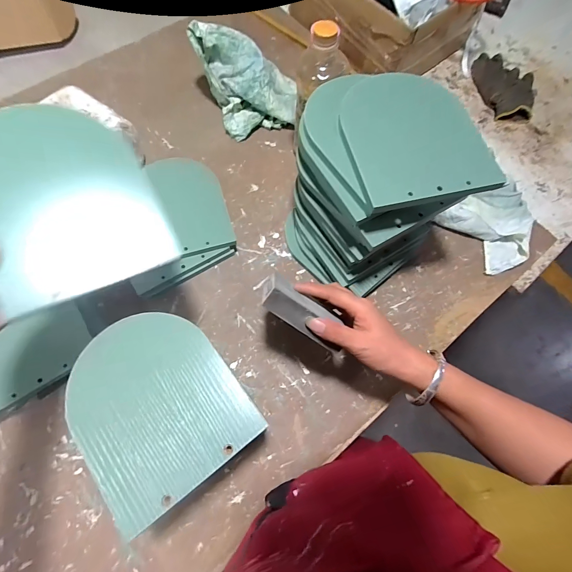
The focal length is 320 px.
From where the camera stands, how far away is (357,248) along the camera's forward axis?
15.90 inches

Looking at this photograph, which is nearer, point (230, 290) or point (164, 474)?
point (164, 474)

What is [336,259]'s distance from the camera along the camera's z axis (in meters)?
0.443

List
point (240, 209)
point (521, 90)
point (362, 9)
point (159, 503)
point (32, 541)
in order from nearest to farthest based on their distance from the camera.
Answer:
point (159, 503) < point (32, 541) < point (240, 209) < point (362, 9) < point (521, 90)

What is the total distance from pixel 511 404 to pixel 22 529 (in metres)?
0.568

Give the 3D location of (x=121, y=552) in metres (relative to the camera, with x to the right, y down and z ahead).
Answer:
(-0.193, 0.311, 0.379)

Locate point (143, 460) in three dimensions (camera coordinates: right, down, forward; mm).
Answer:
(-127, 156, 290)

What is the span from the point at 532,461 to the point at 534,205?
48.4cm

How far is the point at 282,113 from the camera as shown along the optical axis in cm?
58.4

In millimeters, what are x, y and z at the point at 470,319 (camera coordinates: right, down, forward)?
(281, 51, 494)

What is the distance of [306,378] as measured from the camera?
0.454 m

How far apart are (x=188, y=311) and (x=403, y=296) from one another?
1.077 feet

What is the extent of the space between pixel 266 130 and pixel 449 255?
401mm

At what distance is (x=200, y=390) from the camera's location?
0.314m

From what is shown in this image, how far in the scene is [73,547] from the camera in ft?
1.239

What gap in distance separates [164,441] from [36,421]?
0.808ft

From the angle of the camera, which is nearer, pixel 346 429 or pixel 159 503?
pixel 159 503

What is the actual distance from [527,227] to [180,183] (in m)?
0.559

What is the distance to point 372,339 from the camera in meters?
0.336

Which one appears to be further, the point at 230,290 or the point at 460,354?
the point at 460,354

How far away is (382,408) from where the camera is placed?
17.46 inches

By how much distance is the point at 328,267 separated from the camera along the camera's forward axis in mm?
470

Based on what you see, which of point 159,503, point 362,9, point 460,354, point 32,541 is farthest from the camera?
point 460,354
